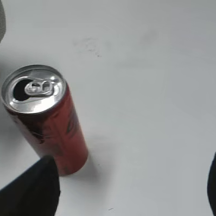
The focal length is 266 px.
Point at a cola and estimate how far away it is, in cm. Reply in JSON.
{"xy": [50, 122], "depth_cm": 22.9}
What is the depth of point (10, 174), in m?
0.33
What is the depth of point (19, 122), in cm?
22.6
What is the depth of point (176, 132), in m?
0.36
